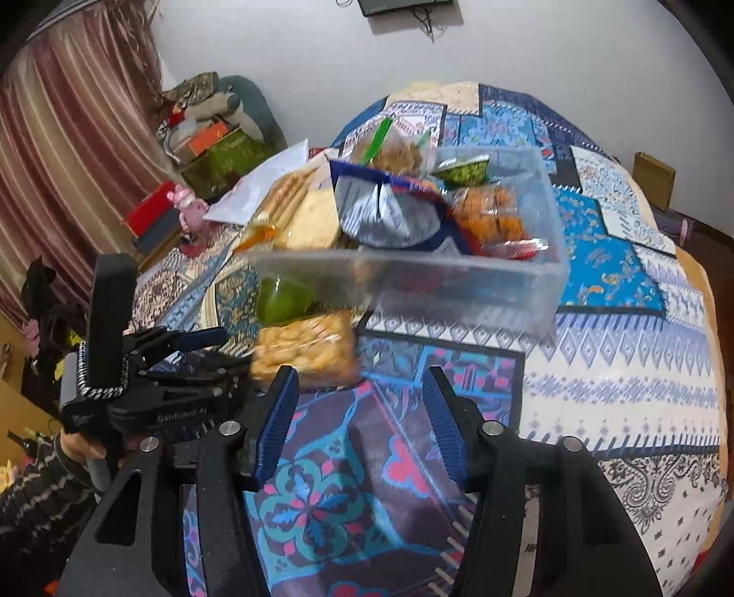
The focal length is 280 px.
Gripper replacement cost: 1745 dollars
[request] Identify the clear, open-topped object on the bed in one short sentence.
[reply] It is a transparent plastic storage bin.
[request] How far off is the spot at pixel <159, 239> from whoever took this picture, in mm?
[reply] 923mm
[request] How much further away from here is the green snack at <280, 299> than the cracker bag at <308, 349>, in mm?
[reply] 47mm
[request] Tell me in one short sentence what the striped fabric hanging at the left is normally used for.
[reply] It is normally used to cover a window and block light.
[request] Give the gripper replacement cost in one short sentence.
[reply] The gripper replacement cost is 1745 dollars.
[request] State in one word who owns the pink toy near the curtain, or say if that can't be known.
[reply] Unknown
